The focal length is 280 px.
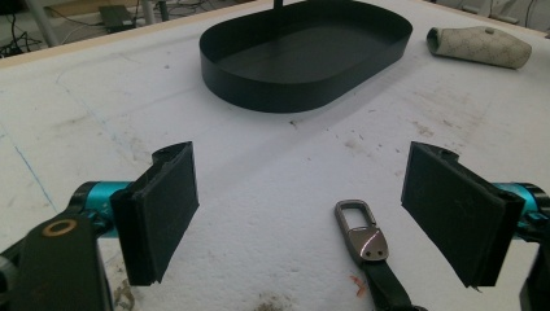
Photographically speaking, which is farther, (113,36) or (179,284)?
(113,36)

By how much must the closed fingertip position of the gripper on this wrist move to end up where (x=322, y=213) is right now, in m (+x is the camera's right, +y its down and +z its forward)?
(0.021, 0.030, 0.068)

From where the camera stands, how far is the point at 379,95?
0.30 metres

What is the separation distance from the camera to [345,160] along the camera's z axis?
0.719 feet

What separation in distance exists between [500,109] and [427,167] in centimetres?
28.3

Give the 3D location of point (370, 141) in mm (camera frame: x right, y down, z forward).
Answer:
(80, -12, 238)

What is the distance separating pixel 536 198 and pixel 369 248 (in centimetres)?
9.5

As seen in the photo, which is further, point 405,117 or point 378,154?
point 405,117

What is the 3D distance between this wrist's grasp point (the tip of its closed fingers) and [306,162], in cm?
10.1

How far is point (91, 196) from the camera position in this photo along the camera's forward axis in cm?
7.7

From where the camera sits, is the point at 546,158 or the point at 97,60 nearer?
the point at 546,158

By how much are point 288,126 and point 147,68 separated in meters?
0.18

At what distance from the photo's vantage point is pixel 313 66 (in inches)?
13.12

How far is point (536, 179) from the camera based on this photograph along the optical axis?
0.22 metres

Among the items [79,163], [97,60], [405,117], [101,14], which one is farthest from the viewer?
[101,14]

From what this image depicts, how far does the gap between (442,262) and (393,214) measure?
3.8cm

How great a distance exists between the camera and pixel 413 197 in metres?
0.10

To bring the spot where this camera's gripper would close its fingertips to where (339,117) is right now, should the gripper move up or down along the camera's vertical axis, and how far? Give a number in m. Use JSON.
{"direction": "up", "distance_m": 0.043}

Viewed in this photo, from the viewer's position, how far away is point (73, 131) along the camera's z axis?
22.0cm

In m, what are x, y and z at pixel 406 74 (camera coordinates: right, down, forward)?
(0.159, -0.098, 0.339)

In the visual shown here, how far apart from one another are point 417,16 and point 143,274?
63.3 centimetres

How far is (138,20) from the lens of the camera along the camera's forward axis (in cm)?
191.9

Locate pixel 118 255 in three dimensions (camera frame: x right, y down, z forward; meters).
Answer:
(-0.081, 0.052, 0.145)

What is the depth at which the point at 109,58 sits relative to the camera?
312mm

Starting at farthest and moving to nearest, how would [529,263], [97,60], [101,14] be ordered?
[101,14] > [97,60] > [529,263]

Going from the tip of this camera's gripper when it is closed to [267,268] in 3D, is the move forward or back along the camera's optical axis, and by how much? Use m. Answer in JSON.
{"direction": "forward", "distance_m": 0.039}

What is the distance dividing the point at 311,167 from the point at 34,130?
0.716 feet
